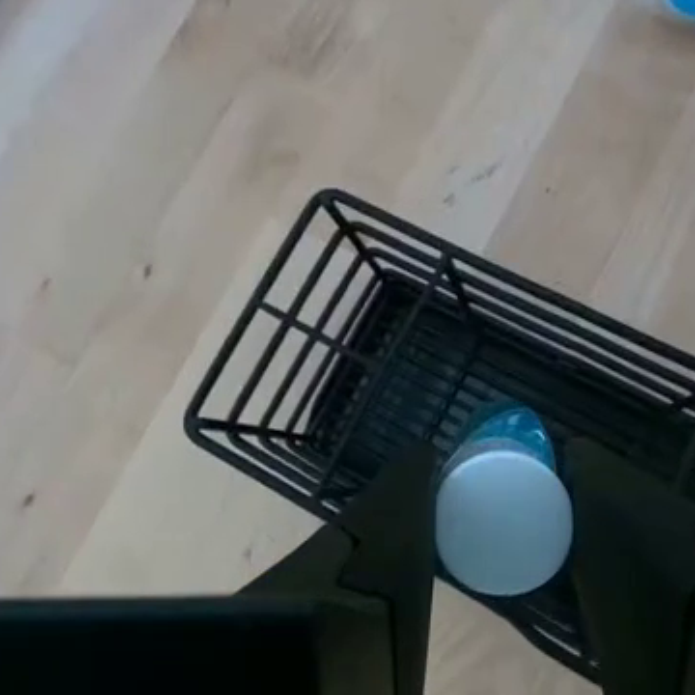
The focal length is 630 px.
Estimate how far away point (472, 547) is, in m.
0.095
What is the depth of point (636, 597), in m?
0.072
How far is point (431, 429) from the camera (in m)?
0.241
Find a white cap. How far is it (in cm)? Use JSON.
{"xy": [500, 502], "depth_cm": 9.5}
